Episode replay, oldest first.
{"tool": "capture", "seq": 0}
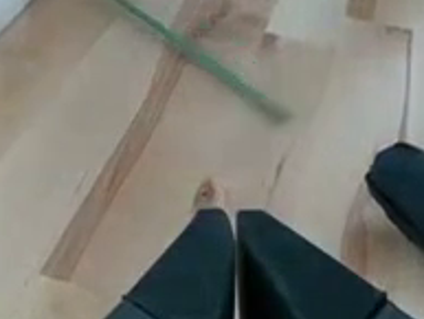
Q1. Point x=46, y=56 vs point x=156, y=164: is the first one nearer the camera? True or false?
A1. false

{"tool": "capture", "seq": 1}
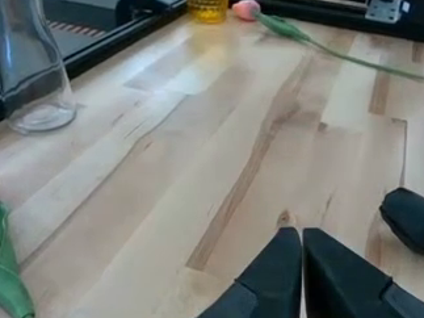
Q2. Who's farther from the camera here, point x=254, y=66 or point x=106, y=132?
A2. point x=254, y=66

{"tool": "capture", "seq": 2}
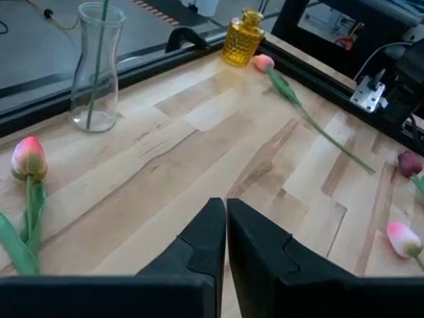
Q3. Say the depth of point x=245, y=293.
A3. 8.0 centimetres

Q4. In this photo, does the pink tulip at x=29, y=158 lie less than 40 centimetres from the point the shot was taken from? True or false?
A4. true

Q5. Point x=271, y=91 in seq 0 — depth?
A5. 38.2 centimetres

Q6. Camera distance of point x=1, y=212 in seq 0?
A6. 29.1 centimetres

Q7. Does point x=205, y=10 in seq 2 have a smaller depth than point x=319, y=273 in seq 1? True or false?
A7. false

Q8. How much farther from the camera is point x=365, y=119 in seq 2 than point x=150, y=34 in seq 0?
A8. 22.6 centimetres

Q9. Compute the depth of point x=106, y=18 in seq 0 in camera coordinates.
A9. 42.4 centimetres

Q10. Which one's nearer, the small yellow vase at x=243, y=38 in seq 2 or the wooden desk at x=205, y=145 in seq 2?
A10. the wooden desk

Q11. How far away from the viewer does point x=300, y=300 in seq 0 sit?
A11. 7.6 centimetres

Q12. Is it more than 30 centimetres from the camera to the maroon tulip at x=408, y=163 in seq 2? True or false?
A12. true

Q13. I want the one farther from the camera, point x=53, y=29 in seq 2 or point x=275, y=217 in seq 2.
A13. point x=53, y=29 in seq 2

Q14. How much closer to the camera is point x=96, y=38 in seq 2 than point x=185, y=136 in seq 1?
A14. 9.2 centimetres

